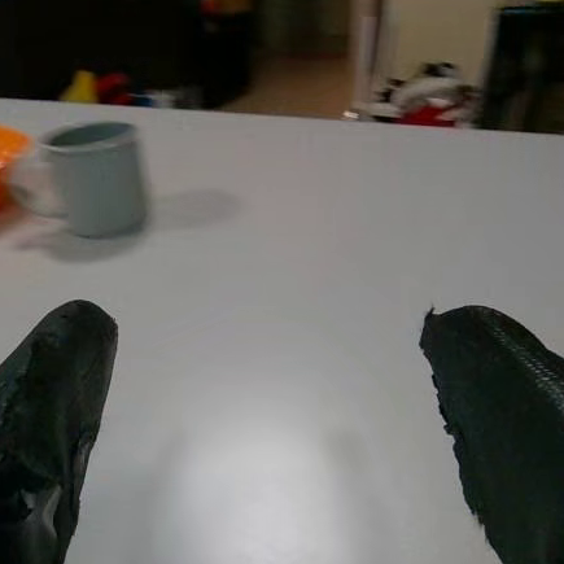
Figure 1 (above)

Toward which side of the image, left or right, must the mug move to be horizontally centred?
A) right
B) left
A
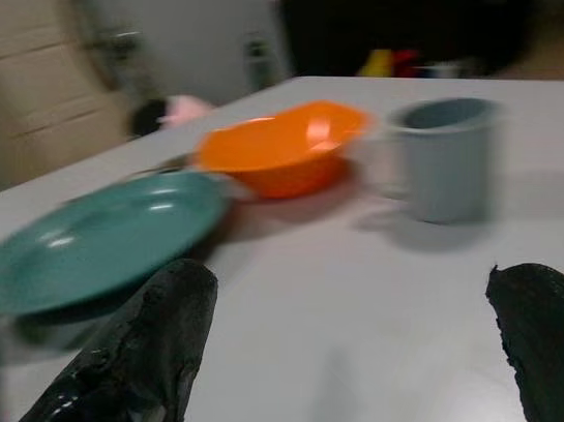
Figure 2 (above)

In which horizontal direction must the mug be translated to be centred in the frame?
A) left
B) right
A
